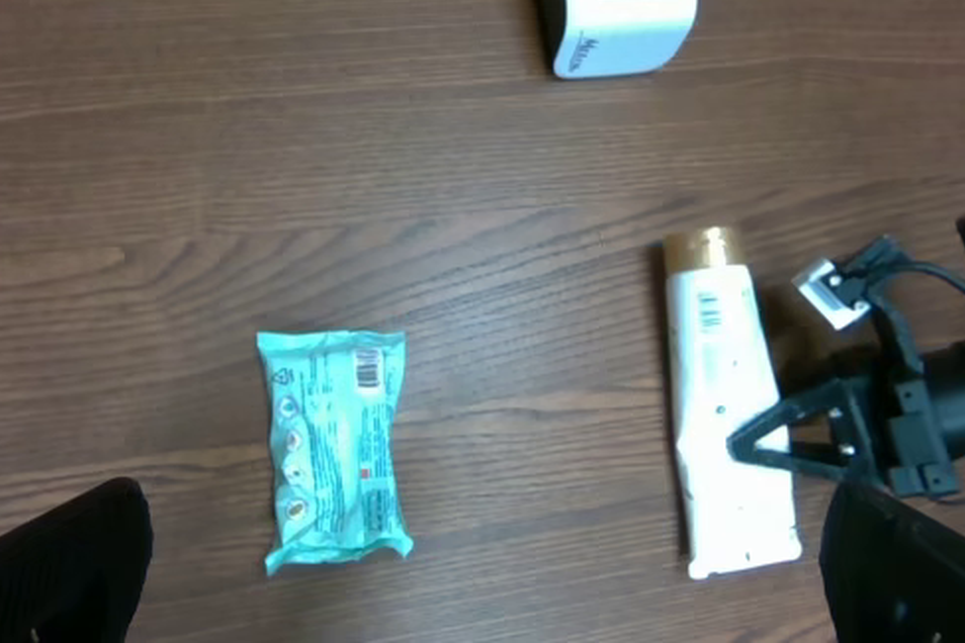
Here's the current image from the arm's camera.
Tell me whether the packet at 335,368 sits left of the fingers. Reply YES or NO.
YES
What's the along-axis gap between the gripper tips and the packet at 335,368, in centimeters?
Close to 23.9 centimeters.
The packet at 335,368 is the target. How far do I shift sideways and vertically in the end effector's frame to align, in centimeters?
Shift 8.1 centimeters to the left and 13.1 centimeters down.
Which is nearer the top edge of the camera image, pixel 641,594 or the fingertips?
The fingertips are nearer the top of the camera image than pixel 641,594.
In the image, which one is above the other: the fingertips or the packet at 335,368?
In the image, the packet at 335,368 is above the fingertips.
